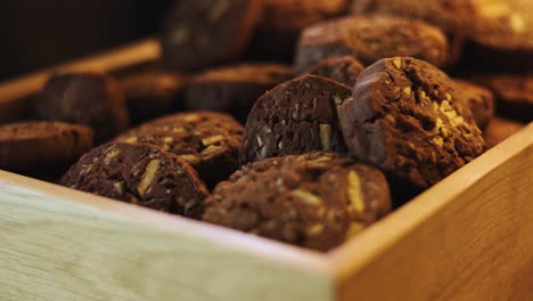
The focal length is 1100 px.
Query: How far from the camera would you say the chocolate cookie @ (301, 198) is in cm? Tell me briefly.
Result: 31.2cm or so.
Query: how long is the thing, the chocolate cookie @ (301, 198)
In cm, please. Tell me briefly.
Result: 5.3cm, roughly.
